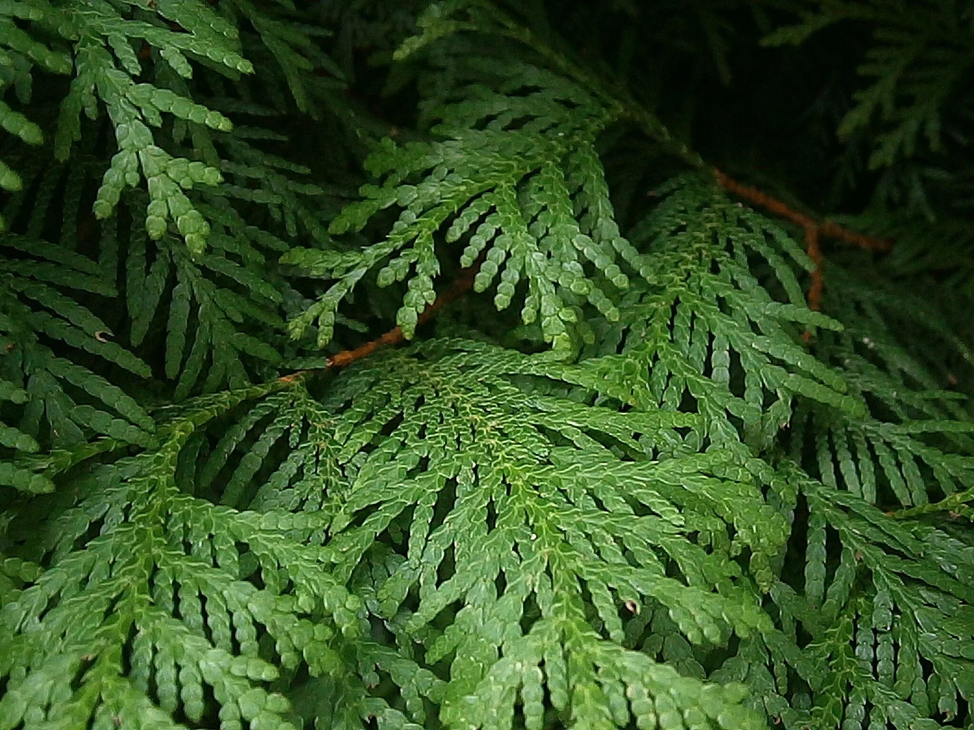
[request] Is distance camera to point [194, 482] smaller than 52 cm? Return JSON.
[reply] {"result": true}
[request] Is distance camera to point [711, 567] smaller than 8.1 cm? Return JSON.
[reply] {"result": false}
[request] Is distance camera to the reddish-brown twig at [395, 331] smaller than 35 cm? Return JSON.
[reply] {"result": true}
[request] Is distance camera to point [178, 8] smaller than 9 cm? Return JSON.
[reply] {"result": false}
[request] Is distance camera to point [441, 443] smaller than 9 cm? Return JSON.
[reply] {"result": false}
